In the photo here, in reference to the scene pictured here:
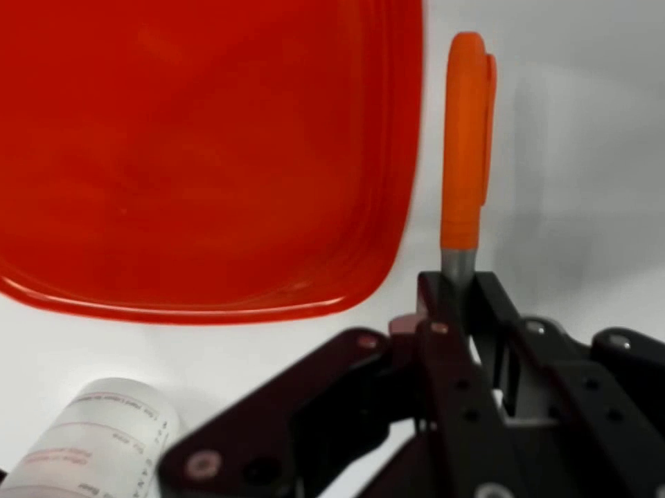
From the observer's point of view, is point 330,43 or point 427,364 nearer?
point 427,364

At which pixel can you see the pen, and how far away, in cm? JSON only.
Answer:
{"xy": [463, 137], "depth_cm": 14.6}

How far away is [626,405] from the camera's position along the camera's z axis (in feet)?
0.290

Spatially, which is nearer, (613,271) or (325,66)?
(325,66)

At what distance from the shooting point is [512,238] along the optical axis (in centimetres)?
26.4

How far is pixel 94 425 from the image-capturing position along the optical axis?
0.289 m

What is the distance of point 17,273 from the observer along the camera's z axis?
0.939 feet

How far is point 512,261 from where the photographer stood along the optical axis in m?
0.271

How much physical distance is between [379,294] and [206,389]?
135 mm

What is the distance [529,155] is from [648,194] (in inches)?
2.59

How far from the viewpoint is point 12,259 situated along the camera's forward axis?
282mm

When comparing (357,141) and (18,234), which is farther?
(18,234)

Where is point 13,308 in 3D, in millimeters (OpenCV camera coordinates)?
(-188, 35, 312)

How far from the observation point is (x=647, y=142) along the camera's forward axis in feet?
0.766

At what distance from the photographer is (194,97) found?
233 mm

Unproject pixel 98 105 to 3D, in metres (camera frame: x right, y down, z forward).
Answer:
(-0.106, -0.066, 0.239)

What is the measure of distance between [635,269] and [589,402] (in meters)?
0.216

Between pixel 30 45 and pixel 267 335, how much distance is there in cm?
18.6
